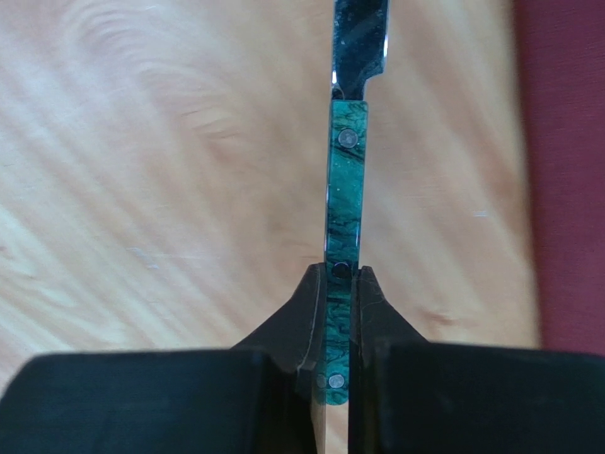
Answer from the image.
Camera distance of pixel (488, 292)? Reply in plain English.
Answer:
20.6 cm or so.
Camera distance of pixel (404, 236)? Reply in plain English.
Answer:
18.9 cm or so.
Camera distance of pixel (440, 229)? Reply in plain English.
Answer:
19.0 cm or so.
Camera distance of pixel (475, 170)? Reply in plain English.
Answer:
18.2 cm or so.
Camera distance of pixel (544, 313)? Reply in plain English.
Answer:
21.5 cm or so.
